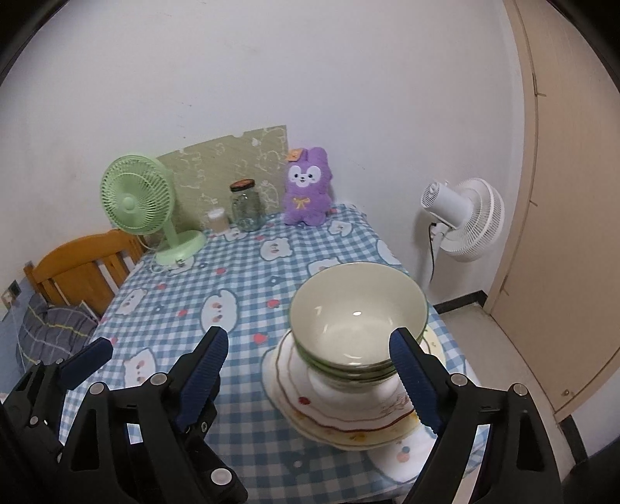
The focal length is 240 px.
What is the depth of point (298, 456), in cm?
20.4
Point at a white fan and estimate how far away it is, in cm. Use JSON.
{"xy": [464, 217], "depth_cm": 61.3}
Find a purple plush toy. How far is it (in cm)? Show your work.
Location: (305, 189)
Endpoints: (285, 185), (330, 187)
Apparent span = sqrt((330 - 285)**2 + (187 - 185)**2) = 45 px
True span ~ 12.5 cm
Distance from the camera = focal length * true span / apparent span = 240 * 12.5 / 45 = 66.7 cm
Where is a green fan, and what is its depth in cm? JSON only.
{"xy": [135, 197], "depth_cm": 42.5}
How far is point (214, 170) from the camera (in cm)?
64.2
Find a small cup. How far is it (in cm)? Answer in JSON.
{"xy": [217, 221], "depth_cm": 65.5}
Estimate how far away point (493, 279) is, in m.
1.076
